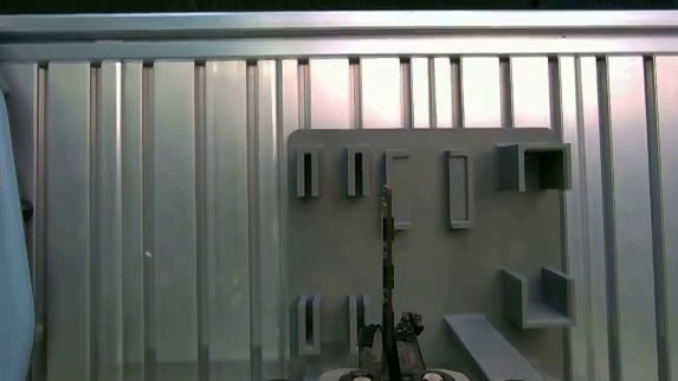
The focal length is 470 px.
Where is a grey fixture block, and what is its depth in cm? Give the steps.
Position in the image: (549, 311)
Edge pixels: (502, 298), (573, 298)
Size in the image = 573 − 502 = 71 px
Physical size ≈ 4.9 cm
Depth = focal length × physical size / size in the image = 470 × 4.9 / 71 = 32.4 cm
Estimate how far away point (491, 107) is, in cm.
36.6
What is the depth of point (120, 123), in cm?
35.3
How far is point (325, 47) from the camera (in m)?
0.36
